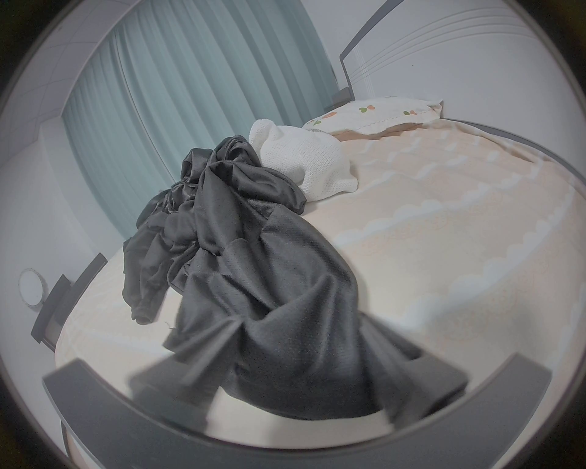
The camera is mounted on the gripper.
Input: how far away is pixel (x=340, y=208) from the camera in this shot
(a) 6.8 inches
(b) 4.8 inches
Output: (a) 6.8 inches
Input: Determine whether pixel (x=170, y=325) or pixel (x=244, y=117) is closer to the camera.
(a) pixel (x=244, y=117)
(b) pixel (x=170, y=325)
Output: (b) pixel (x=170, y=325)
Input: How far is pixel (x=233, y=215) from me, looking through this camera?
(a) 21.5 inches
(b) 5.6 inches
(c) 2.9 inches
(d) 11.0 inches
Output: (b) 5.6 inches
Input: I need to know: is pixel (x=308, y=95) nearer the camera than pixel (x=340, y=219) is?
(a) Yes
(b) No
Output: (b) No
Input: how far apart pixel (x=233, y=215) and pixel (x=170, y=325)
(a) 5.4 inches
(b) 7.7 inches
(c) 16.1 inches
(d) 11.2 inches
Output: (a) 5.4 inches
